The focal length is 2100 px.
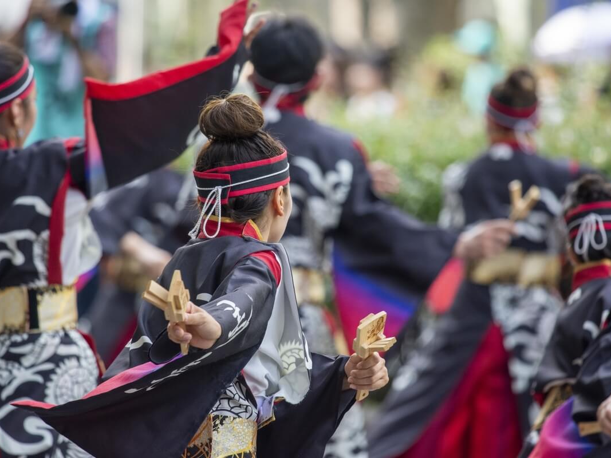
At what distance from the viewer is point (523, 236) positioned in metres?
9.73

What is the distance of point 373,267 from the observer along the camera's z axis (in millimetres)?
8861

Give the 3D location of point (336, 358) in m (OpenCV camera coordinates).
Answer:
(0.08, 0.33, 5.33)

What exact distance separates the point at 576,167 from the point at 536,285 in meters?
0.62

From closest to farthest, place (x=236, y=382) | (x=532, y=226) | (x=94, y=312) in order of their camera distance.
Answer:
(x=236, y=382) → (x=532, y=226) → (x=94, y=312)

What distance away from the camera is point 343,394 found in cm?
528

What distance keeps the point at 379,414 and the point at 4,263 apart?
4.84 metres

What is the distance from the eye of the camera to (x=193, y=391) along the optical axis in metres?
4.88

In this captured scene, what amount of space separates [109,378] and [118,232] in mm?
6181

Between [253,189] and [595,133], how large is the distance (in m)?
7.12

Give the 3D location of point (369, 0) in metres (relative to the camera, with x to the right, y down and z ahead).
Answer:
(1.03, -3.72, 34.13)

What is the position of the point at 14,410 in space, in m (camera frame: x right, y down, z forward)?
(-0.85, 0.53, 6.10)

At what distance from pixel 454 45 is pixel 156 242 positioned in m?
8.91

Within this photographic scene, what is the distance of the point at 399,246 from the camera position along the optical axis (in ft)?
28.5

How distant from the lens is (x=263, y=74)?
852 cm

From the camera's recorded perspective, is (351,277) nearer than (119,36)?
Yes

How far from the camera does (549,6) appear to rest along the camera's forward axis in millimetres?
21467

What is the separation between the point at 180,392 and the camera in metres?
4.89

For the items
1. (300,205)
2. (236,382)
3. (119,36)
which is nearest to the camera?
(236,382)

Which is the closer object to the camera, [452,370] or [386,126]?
[452,370]

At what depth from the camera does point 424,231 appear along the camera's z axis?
8667mm

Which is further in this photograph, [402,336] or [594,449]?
[402,336]

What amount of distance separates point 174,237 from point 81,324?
8.63ft
